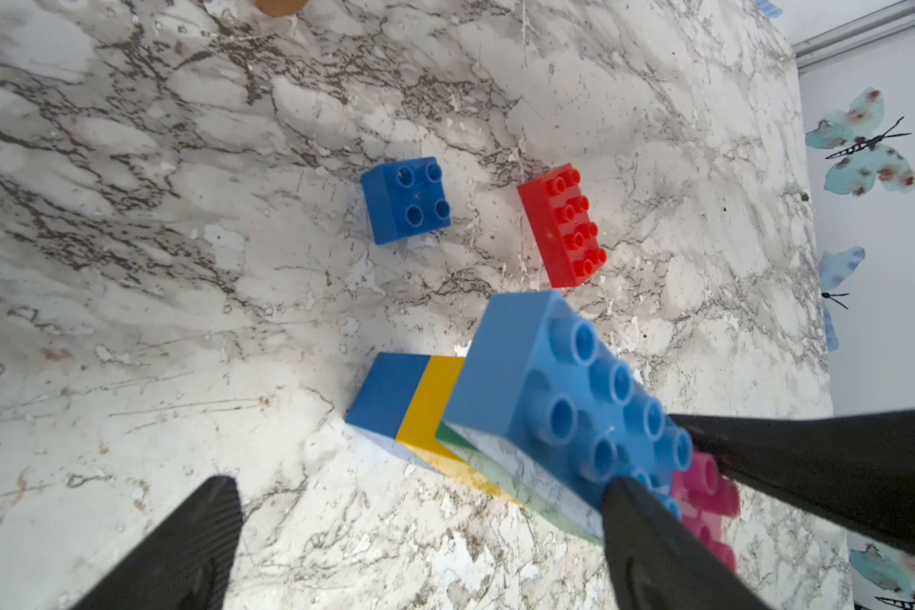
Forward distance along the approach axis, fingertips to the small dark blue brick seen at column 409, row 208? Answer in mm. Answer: Only counting the approach direction, the small dark blue brick seen at column 409, row 208 is forward of the fingertip plane by 119 mm.
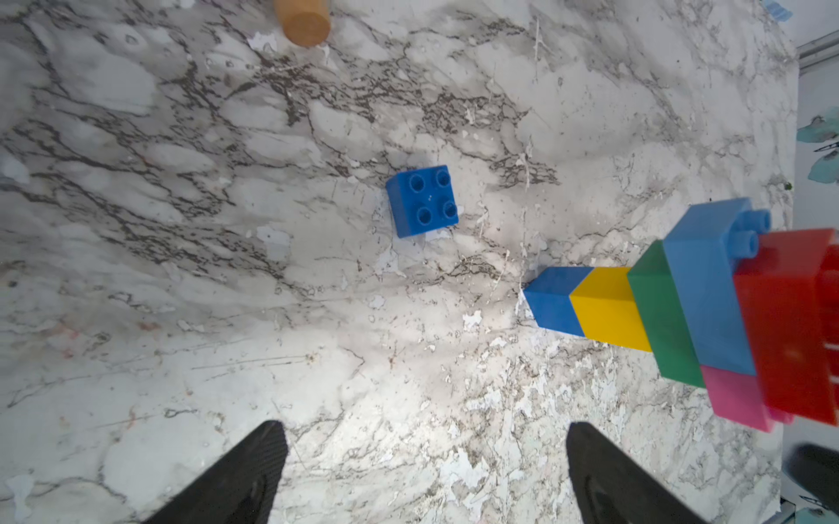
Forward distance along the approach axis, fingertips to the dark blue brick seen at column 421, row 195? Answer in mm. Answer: Only counting the approach direction, the dark blue brick seen at column 421, row 195 is forward of the fingertip plane by 97 mm.
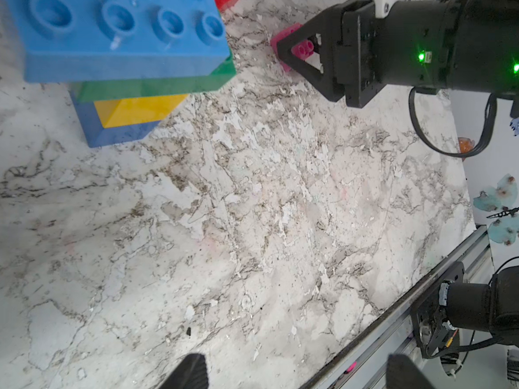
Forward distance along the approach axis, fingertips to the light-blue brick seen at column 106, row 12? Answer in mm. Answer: Only counting the approach direction, the light-blue brick seen at column 106, row 12 is forward of the fingertip plane by 37 mm.
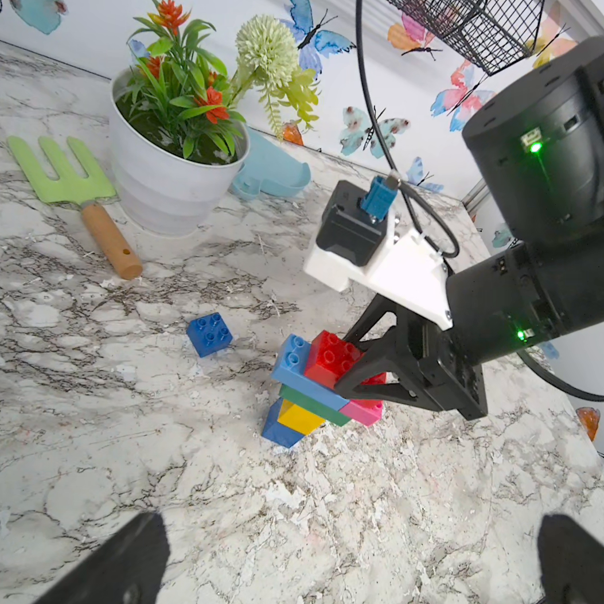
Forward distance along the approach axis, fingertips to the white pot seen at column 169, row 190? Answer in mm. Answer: Only counting the approach direction, the white pot seen at column 169, row 190 is forward of the fingertip plane by 319 mm.
